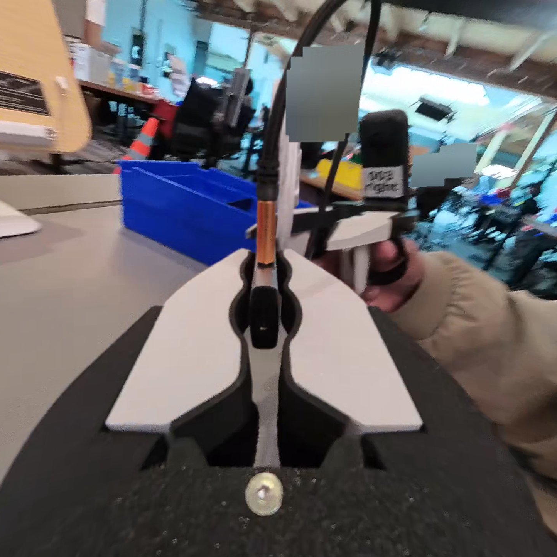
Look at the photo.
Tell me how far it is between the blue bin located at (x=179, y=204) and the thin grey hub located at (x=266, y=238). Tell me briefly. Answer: roughly 36.9 centimeters
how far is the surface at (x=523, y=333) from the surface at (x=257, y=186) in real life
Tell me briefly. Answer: Roughly 35.4 centimeters in a straight line.
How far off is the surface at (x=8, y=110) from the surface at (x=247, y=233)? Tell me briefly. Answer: That's roughly 33.1 centimeters.
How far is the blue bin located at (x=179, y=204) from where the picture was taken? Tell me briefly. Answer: I'd say 43.7 centimeters.
